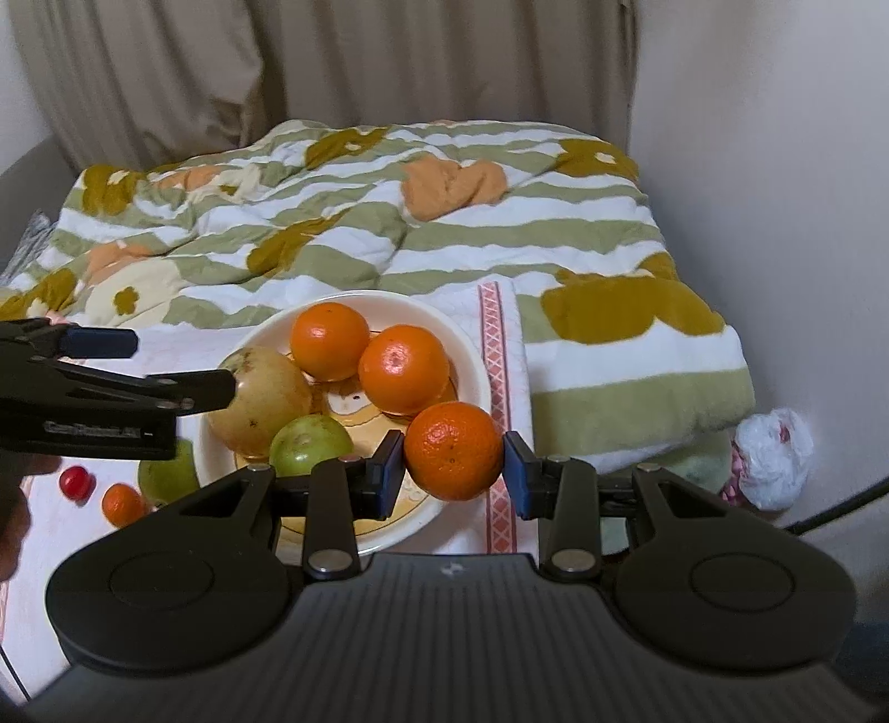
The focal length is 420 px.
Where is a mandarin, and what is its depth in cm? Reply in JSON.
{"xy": [453, 451], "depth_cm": 12.7}
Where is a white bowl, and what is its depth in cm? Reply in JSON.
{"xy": [477, 371], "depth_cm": 25.8}
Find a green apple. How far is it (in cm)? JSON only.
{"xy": [310, 444], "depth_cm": 21.0}
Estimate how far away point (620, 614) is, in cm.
4.4
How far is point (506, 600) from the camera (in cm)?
4.9
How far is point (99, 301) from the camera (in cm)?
65.8
